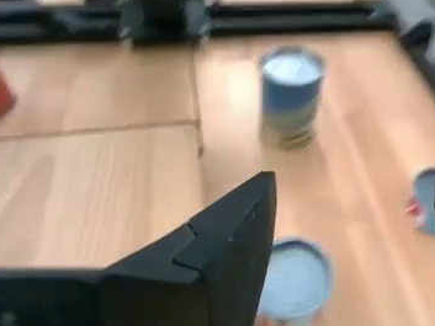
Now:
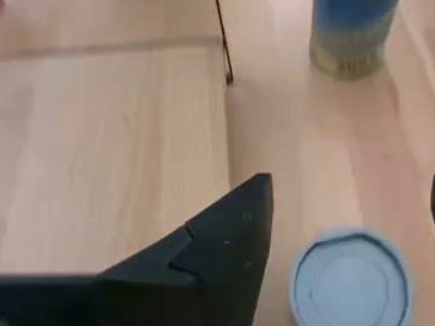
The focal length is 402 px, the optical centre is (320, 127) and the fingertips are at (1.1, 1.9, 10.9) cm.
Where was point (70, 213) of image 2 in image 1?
[86, 240]
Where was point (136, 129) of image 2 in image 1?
[133, 184]
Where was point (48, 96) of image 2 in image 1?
[65, 161]
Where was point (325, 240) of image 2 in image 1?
[276, 245]
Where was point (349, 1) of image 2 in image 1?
[286, 93]
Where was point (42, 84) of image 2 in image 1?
[61, 152]
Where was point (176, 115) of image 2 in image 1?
[164, 173]
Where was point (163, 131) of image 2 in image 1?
[154, 184]
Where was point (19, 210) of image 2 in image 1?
[47, 241]
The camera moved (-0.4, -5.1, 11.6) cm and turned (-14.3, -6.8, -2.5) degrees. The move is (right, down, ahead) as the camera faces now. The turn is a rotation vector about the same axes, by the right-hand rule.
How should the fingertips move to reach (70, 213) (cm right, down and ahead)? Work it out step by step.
Same point in image 1: (86, 240)
Lens distortion: small
With the camera's turn undone = (86, 240) rotated by (14.3, 6.8, 2.5) degrees = (150, 125)
Shift in y = 125 - 213 = -88 px
Pixels from centre = 125 - 127 = -2 px
Depth = (focal length * move down - pixels from centre * move ahead) / shift = (402 * (-5.1) - (-2) * 11.6) / (-88) = (-2050.2 - (-23.2)) / (-88) = -2027 / (-88) = 23.0 cm
Right of the camera = (x - centre x) * depth / focal length = (70 - 320) * 23.0 / 402 = -14.3 cm
Down from the camera = (y - centre y) * depth / focal length = (213 - 127) * 23.0 / 402 = 4.9 cm
From the fingertips = (right, down, depth) - fingertips = (-14.3, 4.9, 23.0) - (1.1, 1.9, 10.9) = (-15.4, 3.0, 12.1) cm
Between the fingers? no
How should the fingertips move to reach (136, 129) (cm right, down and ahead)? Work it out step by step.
Same point in image 1: (133, 184)
Lens distortion: small
With the camera's turn undone = (133, 184) rotated by (14.3, 6.8, 2.5) degrees = (189, 76)
Shift in x = 189 - 136 = 53 px
Pixels from centre = 189 - 320 = -131 px
Depth = (focal length * move right - pixels from centre * move ahead) / shift = (402 * (-0.4) - (-131) * 11.6) / 53 = (-160.8 - (-1519.6)) / 53 = 1358.8 / 53 = 25.6 cm
Right of the camera = (x - centre x) * depth / focal length = (136 - 320) * 25.6 / 402 = -11.7 cm
Down from the camera = (y - centre y) * depth / focal length = (129 - 127) * 25.6 / 402 = 0.1 cm
From the fingertips = (right, down, depth) - fingertips = (-11.7, 0.1, 25.6) - (1.1, 1.9, 10.9) = (-12.8, -1.8, 14.7) cm
Between the fingers? no
